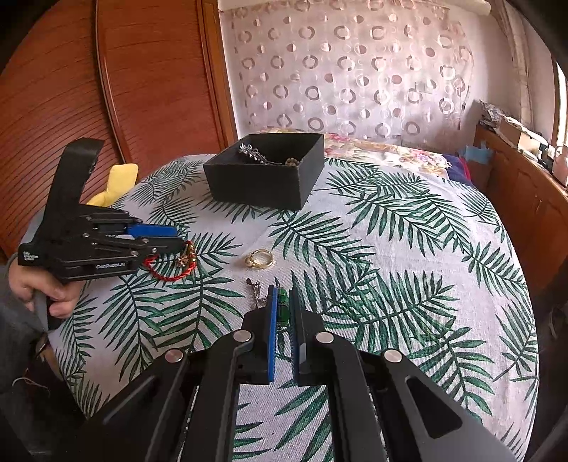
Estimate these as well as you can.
Query: What's the range from the camera to the bed at (408,227)? Answer in cm. Use a full sentence.
Result: In camera coordinates, the bed at (408,227) has a depth of 21.0cm.
Query: Measured from the camera, is the black box at (263,181) farther than the yellow cushion at (115,181)? (yes/no)
Result: No.
Query: Can you see whether the ringed curtain at (355,71) or the point at (380,321) is farther from the camera? Use a full sentence.
Result: Ranking the ringed curtain at (355,71) and the point at (380,321) by depth, the farther comes out as the ringed curtain at (355,71).
Query: please estimate depth for the point at (128,121)
Answer in cm. Use a full sentence.
Result: The point at (128,121) sits 69.0cm from the camera.
Query: Say the depth of the point at (353,335). Answer in cm. Use a full sentence.
Result: From the lens, the point at (353,335) is about 13.8cm away.
Query: Distance, the ringed curtain at (355,71) to the bed at (408,227)? Answer in cm. Use a full sentence.
Result: The distance separating the ringed curtain at (355,71) and the bed at (408,227) is roughly 196.1cm.
